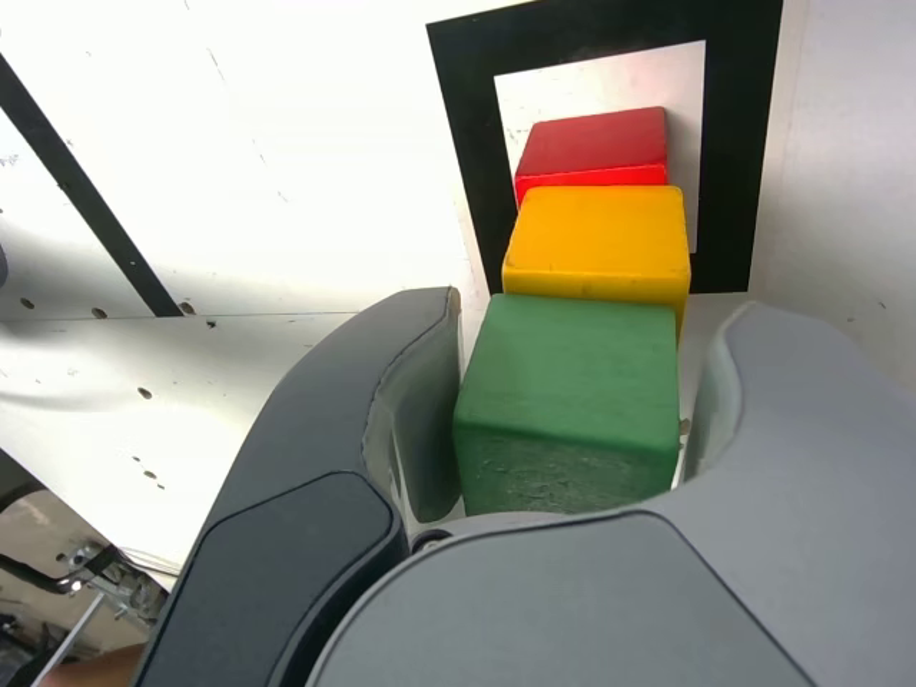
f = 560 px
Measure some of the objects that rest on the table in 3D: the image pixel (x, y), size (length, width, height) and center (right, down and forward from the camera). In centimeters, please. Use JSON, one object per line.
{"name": "yellow block", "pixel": [614, 244], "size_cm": [3.9, 0.9, 8.1], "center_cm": [3.8, -4.0, 14.9]}
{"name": "red block", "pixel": [621, 148], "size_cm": [3.8, 0.7, 4.0], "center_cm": [3.9, -5.7, 16.1]}

